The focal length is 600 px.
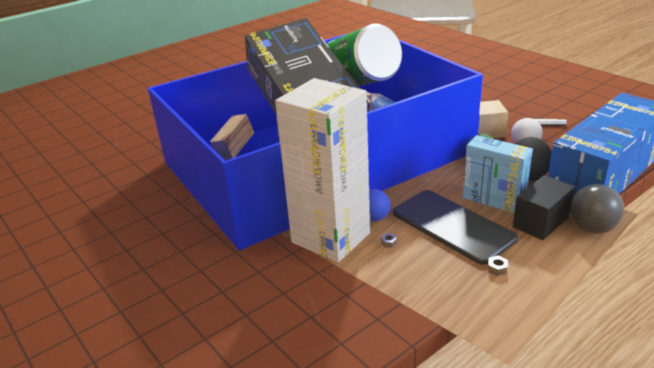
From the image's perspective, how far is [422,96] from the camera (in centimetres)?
76.8

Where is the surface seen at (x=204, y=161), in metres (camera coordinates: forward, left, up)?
(0.716, 0.146, 0.026)

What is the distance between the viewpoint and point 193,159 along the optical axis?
75.4 centimetres

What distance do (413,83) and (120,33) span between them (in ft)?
2.239

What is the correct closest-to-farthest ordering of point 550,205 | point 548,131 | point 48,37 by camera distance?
point 550,205
point 548,131
point 48,37

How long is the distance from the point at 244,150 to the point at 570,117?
0.511 metres

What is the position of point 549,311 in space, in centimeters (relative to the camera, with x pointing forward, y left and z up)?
(60.3, -22.2, -12.7)

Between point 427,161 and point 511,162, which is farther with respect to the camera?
point 427,161

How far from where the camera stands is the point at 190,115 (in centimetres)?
89.1

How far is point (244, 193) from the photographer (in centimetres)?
68.4

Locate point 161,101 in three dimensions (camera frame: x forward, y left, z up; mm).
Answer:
(798, 219, 109)

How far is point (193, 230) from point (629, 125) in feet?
1.844

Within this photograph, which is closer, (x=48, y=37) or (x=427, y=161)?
(x=427, y=161)

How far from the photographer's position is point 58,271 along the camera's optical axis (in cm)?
70.3

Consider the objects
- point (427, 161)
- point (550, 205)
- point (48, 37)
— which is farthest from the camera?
point (48, 37)

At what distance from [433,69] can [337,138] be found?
1.111 ft

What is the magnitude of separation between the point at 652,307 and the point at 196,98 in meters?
1.423

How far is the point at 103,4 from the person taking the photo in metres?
1.232

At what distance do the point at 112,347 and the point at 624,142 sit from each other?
2.035ft

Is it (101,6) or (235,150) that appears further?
(101,6)

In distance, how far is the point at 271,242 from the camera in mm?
726

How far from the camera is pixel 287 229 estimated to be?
74.3 cm

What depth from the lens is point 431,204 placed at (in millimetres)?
758
